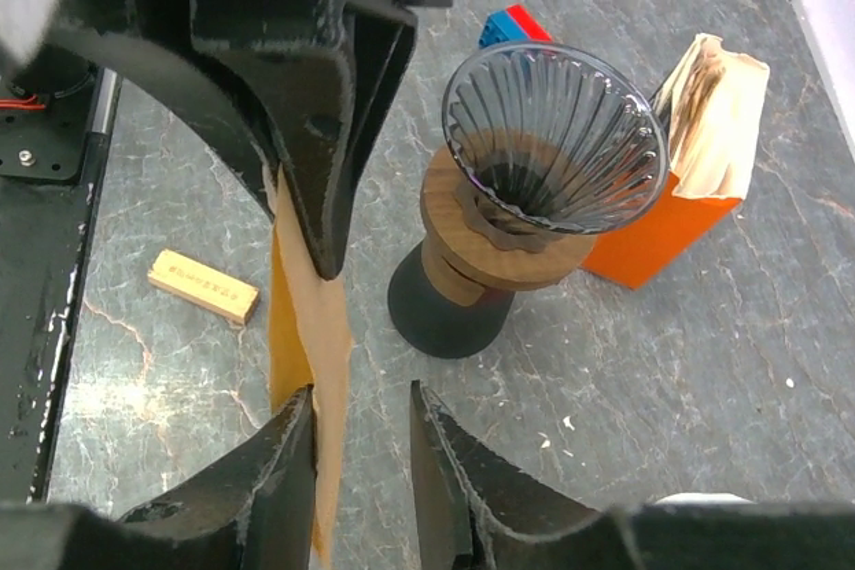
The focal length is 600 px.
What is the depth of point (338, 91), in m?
0.110
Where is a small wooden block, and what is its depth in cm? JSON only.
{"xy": [185, 278], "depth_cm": 41.6}
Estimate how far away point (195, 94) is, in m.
0.118
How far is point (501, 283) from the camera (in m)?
0.311
